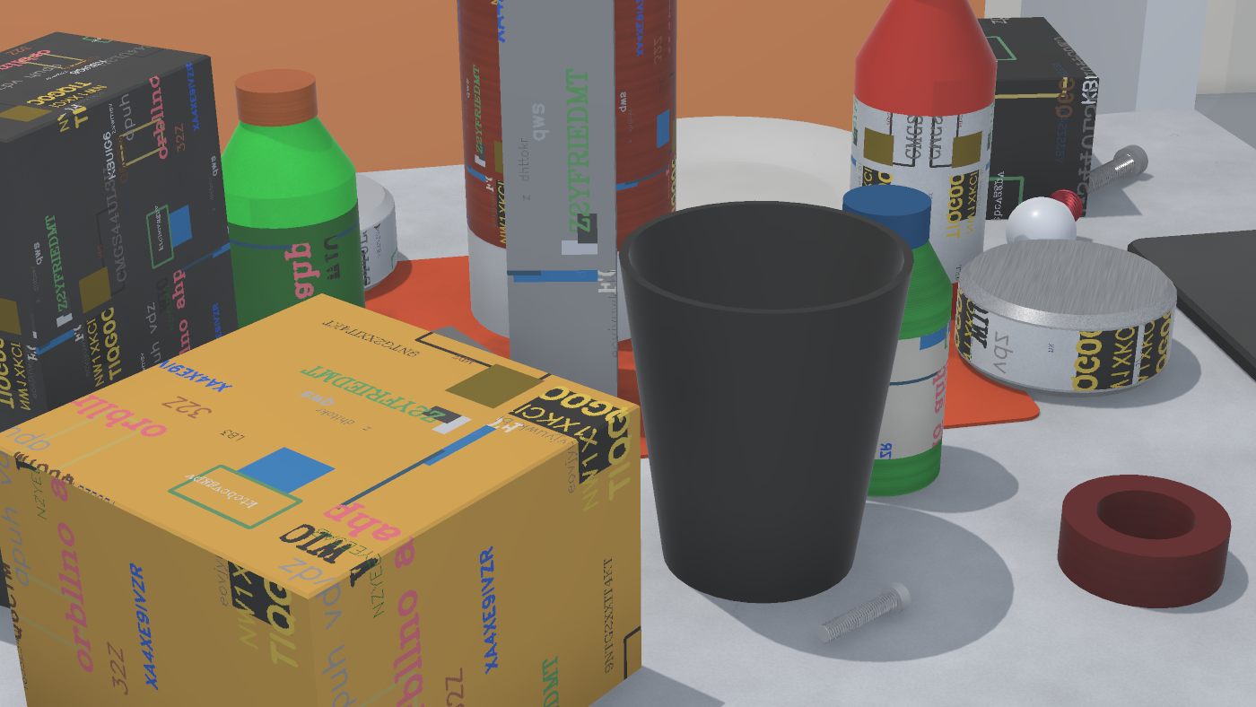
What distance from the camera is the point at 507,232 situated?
707mm

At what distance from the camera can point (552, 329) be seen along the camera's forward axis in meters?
0.724

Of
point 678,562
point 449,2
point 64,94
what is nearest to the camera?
point 64,94

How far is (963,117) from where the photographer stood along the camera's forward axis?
78.3cm

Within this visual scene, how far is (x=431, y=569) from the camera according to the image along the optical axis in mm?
496

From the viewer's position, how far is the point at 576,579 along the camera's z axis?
54.9 cm

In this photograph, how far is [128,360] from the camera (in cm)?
60.6

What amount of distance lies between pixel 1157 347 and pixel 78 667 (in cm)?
42.4

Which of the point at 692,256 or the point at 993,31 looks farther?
the point at 993,31

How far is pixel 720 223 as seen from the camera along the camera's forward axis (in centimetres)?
64.5

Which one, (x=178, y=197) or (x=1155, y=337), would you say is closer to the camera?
(x=178, y=197)

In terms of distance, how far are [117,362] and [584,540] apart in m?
0.163

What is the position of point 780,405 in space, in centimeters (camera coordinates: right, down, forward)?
(4.6, 1.5, 58.2)

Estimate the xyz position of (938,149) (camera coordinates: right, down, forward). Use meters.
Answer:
(0.126, -0.083, 0.786)

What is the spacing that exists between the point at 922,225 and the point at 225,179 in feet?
0.857

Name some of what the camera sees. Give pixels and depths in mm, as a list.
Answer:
- bottle (288, 200): 719 mm

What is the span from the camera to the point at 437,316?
2.704 feet

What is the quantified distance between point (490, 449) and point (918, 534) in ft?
0.638
